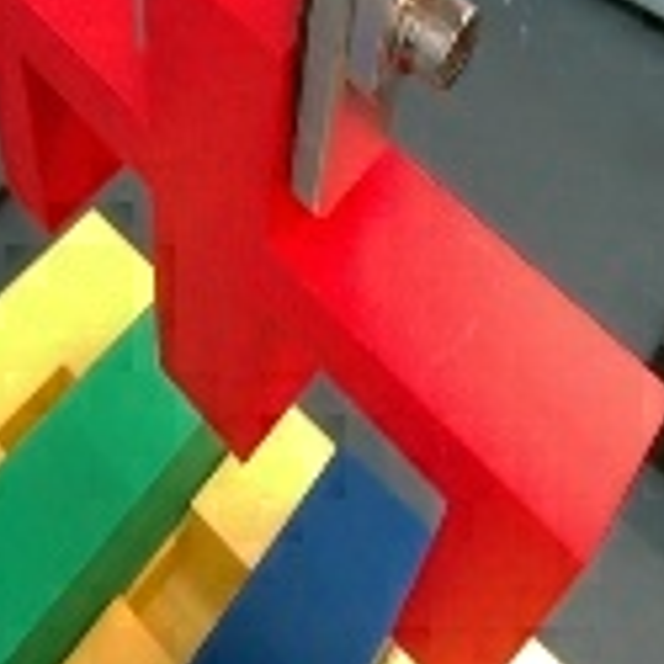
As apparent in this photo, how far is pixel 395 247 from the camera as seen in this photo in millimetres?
150

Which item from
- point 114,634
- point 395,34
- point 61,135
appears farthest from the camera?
point 114,634

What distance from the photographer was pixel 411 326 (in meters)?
0.144

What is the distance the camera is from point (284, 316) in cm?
15.5

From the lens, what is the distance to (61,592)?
0.226 meters

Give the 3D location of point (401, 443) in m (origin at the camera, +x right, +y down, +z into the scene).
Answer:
(0.011, 0.014, 0.148)

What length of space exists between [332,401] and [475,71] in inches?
8.01

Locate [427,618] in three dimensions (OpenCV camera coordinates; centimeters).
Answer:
(1.8, 4.2, 17.3)

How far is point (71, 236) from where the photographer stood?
0.320 meters

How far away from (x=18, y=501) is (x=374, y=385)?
13.6 centimetres

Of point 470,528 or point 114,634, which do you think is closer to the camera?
point 470,528

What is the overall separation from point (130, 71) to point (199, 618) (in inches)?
6.53

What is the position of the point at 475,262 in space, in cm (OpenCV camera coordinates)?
(2.5, -0.9, 15.1)

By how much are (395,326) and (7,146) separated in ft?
0.403

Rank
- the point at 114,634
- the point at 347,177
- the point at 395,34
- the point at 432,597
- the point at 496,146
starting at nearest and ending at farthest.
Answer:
the point at 395,34, the point at 347,177, the point at 432,597, the point at 114,634, the point at 496,146

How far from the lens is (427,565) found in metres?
0.162

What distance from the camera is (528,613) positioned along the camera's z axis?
0.481ft

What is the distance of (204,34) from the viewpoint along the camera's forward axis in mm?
130

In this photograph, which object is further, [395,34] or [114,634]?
[114,634]

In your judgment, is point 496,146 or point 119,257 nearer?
point 119,257

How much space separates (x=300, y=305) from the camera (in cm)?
14.9

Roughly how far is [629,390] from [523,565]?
0.027m

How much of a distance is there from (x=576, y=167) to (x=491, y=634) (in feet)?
1.126
